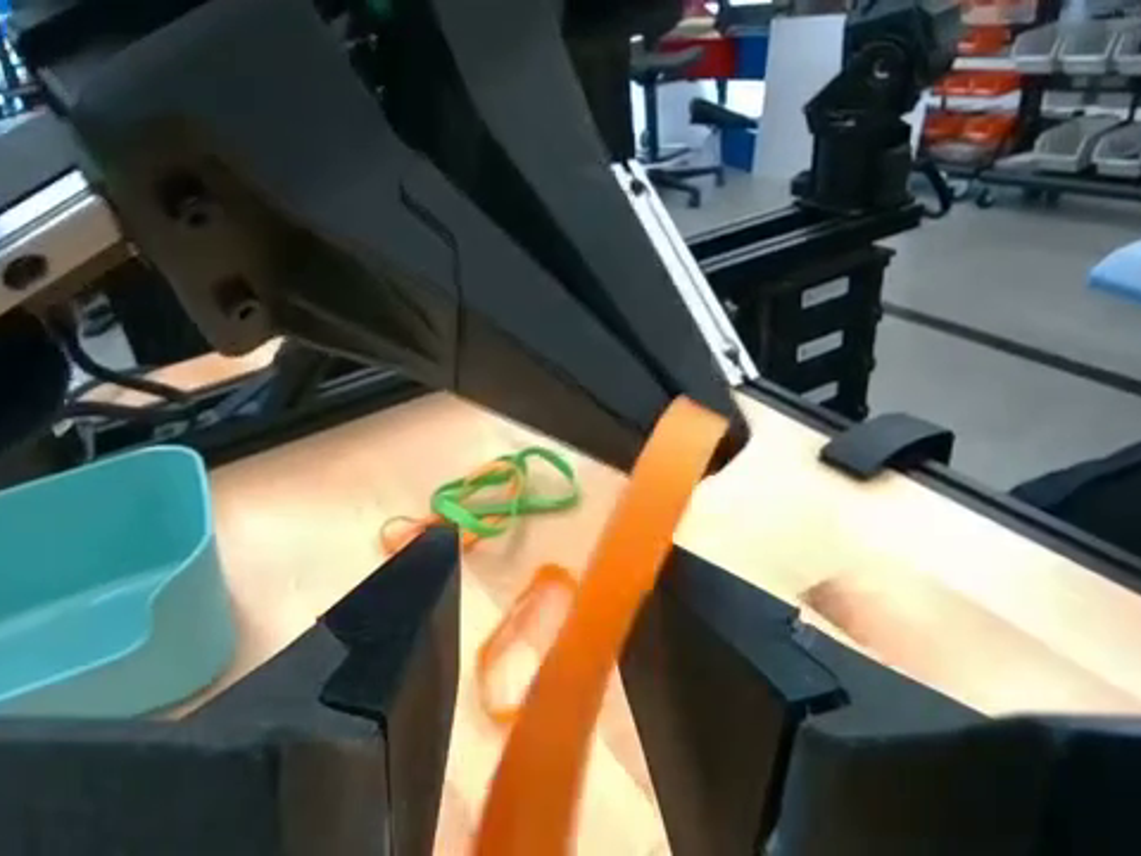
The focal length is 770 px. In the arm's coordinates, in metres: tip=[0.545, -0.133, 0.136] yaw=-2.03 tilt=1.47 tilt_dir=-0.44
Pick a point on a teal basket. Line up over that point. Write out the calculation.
Teal basket: at (32, 605)
Spot straight below the gripper: (541, 569)
Offset right in the picture ≈ -0.219 m
Offset up in the picture ≈ 0.170 m, after correcting for the viewing angle (in raw pixels, the point is below the landing spot)
Picture right, in the arm's axes = (cos(yaw), sin(yaw)) = (cos(-2.03), sin(-2.03)) = (-0.443, -0.896)
Picture up, in the arm's axes = (-sin(yaw), cos(yaw)) = (0.896, -0.443)
Move = offset right × picture right + offset up × picture up = -0.219 × (-0.443, -0.896) + 0.170 × (0.896, -0.443) = (0.249, 0.121) m
Target = tip + move = (0.545, -0.133) + (0.249, 0.121) = (0.794, -0.012) m
Length of the move = √(0.249² + 0.121²) = 0.277 m
Already lined up (within 0.02 m)? 0.277 ≥ 0.02, so no
